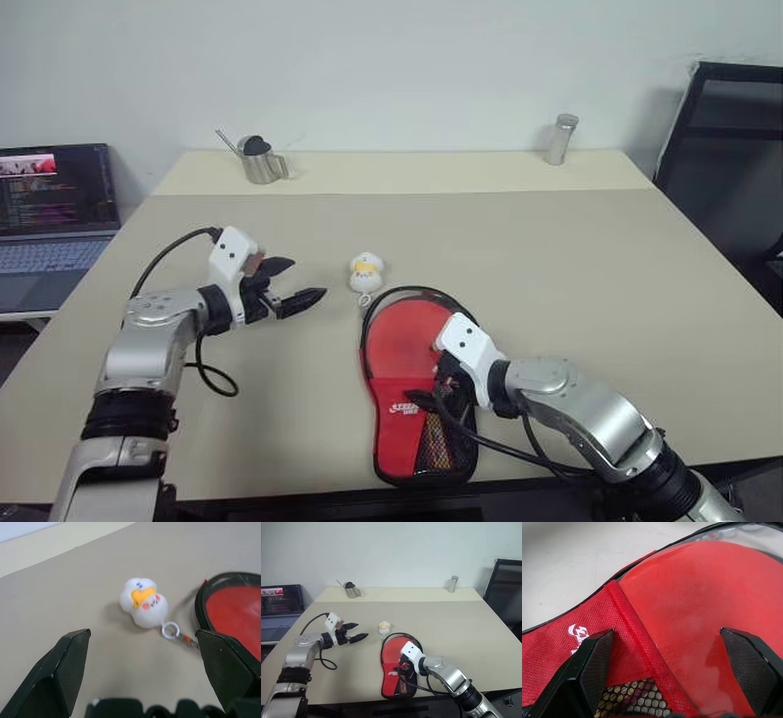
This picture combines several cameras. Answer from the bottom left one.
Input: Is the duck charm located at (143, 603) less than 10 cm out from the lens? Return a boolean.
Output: False
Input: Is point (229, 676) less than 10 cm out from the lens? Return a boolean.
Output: True
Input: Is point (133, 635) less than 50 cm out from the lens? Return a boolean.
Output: True
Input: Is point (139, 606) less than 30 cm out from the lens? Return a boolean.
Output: True
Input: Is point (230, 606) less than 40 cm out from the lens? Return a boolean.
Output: True
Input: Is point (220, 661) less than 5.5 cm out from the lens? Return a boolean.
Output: False
